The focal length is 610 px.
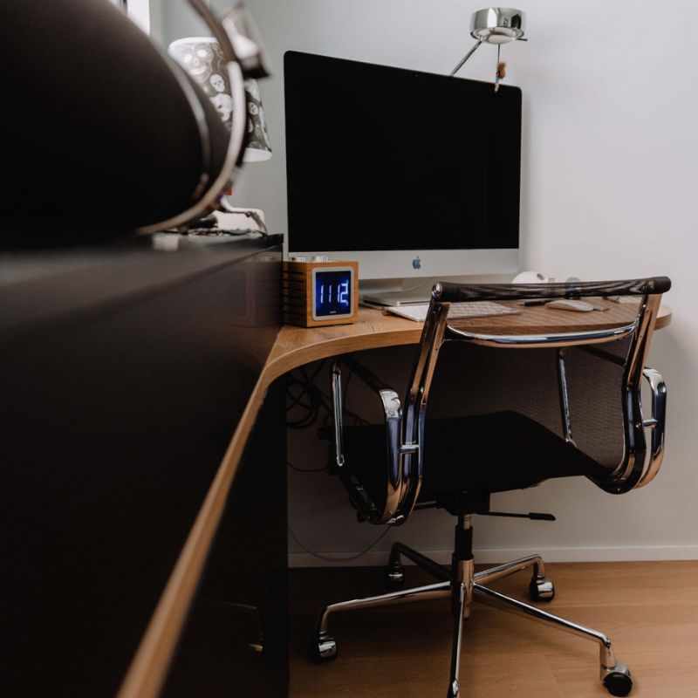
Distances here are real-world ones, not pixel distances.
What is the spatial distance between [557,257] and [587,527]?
863 millimetres

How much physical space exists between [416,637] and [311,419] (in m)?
0.67

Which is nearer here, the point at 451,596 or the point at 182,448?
the point at 182,448

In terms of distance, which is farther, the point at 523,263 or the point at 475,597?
the point at 523,263

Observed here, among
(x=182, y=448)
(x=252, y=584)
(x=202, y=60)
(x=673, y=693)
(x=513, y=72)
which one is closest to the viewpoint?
(x=182, y=448)

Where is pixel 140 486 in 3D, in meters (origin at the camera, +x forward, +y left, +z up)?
(0.21, 0.07, -0.05)

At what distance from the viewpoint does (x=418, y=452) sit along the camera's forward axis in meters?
1.09

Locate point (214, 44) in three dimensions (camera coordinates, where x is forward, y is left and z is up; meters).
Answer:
(1.12, 0.25, 0.56)

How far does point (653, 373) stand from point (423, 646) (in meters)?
0.85

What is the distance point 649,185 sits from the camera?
1815 mm

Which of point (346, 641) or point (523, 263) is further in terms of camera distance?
point (523, 263)

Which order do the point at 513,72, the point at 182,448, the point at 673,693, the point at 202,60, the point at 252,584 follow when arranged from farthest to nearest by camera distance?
the point at 513,72 > the point at 673,693 > the point at 202,60 > the point at 252,584 > the point at 182,448

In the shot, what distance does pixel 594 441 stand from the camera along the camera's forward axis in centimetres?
130

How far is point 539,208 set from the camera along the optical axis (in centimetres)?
184

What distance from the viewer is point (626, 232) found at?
183cm

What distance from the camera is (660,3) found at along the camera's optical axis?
173 centimetres

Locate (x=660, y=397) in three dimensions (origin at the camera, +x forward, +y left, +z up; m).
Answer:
(1.21, -0.62, -0.10)

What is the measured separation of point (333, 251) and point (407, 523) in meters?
0.94

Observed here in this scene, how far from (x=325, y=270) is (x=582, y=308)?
0.52 meters

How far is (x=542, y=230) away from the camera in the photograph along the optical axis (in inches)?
72.6

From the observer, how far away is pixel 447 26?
68.3 inches

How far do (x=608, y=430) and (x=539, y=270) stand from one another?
711 mm

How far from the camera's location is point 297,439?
186 cm
